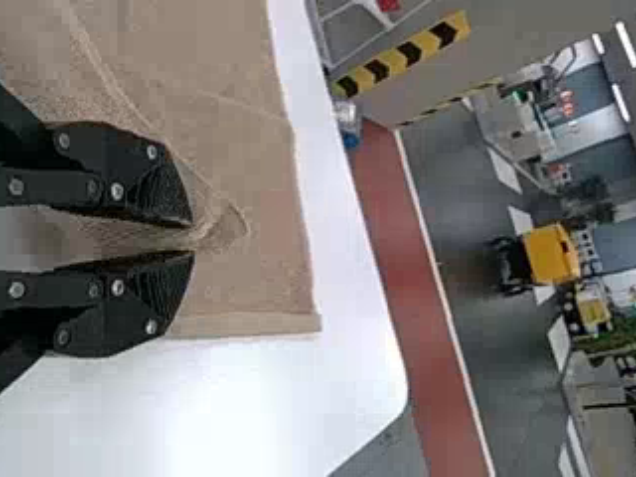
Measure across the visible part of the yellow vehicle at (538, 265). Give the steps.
Real size ≈ 51.2 cm
Endpoints: (531, 233), (542, 284)
Apparent size = sqrt((542 - 531)^2 + (284 - 233)^2) = 52 px
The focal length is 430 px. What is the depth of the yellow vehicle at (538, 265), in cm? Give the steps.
Depth = focal length * real size / apparent size = 430 * 51.2 / 52 = 423.4 cm
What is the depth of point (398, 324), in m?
2.301
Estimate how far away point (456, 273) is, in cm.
339.2
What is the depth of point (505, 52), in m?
2.350
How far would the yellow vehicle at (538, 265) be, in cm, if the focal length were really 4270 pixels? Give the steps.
Depth = focal length * real size / apparent size = 4270 * 51.2 / 52 = 4204.3 cm
